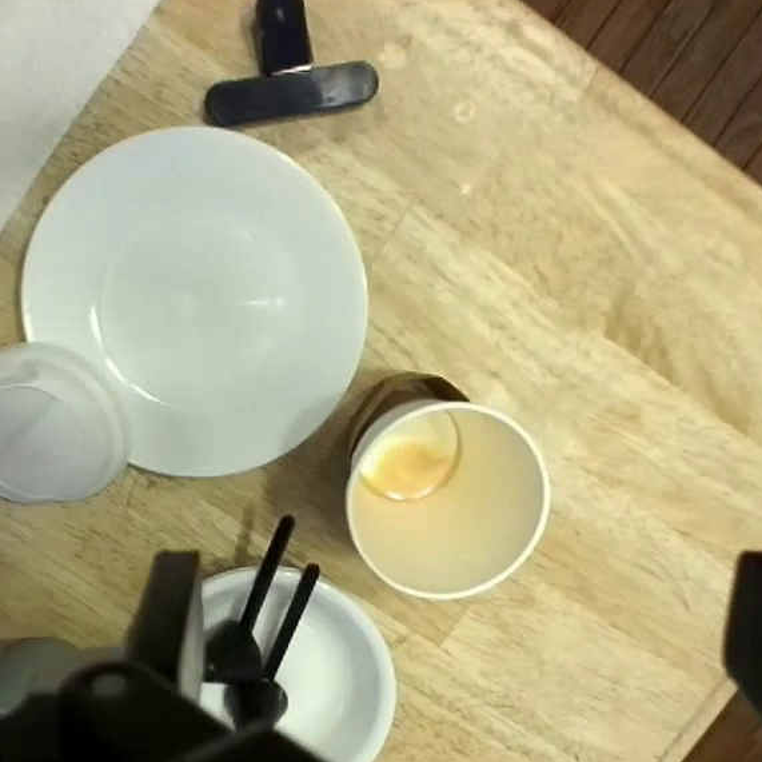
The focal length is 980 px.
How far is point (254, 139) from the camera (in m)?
0.48
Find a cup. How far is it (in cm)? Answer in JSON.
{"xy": [446, 497], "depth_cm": 51.0}
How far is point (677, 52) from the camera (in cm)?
141.1
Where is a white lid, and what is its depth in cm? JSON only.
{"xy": [38, 417], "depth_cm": 47.9}
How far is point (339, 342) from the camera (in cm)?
49.8
